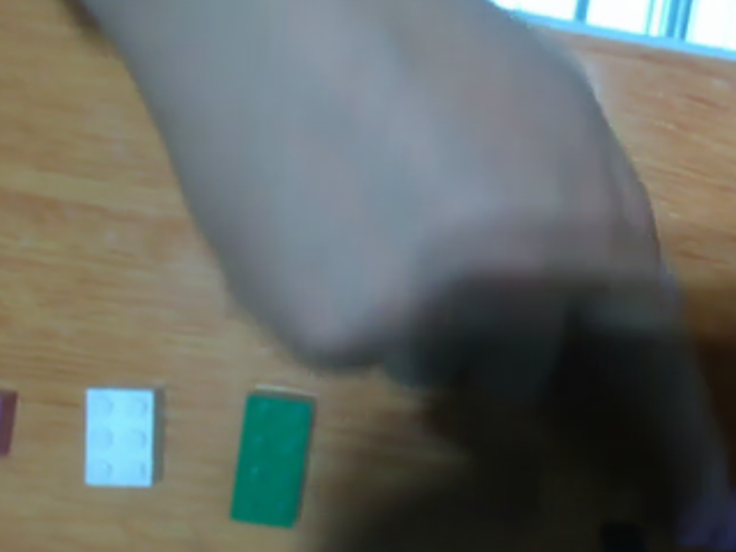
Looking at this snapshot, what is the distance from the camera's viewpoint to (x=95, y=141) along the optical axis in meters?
0.276

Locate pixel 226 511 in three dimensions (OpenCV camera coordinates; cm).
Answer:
(-3.6, 6.1, 27.8)

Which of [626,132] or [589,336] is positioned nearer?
[589,336]

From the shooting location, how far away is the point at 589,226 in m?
0.211

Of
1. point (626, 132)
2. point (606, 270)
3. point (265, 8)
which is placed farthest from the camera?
point (626, 132)

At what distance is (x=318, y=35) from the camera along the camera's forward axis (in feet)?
0.625

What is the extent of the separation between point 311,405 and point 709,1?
14.6 centimetres

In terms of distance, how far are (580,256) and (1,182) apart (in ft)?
0.497

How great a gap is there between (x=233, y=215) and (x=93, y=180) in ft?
0.288

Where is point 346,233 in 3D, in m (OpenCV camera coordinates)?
(-0.004, -0.008, 0.198)

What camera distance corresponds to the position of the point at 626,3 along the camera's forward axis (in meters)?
0.262

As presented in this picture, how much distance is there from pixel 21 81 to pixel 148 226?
46 millimetres

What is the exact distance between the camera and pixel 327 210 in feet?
0.647

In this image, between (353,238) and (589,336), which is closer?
(353,238)

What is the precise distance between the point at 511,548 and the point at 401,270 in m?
0.107

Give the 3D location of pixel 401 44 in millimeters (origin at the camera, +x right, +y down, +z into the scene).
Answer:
(6, -43, 195)

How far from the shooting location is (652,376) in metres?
0.243

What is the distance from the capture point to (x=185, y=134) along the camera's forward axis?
0.654ft

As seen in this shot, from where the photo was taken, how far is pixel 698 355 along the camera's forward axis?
0.263 meters

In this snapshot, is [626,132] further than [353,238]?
Yes

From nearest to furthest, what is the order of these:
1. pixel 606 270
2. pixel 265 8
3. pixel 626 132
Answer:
pixel 265 8 < pixel 606 270 < pixel 626 132

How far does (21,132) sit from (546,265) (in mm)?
144

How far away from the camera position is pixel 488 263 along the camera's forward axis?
0.202 metres
